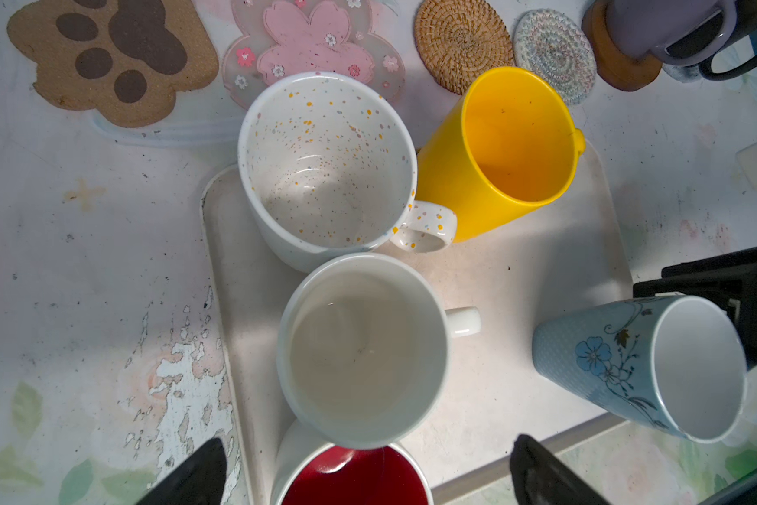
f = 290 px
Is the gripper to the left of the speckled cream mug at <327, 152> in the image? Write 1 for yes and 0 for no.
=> 0
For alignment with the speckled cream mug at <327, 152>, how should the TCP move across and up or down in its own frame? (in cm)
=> 3.0 centimeters to the left, 6.5 centimeters up.
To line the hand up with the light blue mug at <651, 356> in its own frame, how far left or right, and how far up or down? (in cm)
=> 16.1 centimeters to the right, 2.7 centimeters down.
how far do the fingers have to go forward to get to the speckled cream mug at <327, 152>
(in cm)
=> Approximately 16.0 centimeters.
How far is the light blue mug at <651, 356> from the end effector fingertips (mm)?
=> Approximately 176 millimeters.
